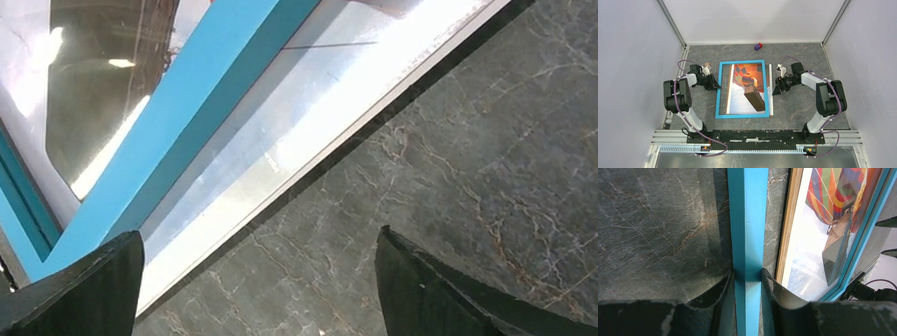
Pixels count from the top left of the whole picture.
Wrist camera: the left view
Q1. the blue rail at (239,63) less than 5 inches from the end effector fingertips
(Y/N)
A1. Y

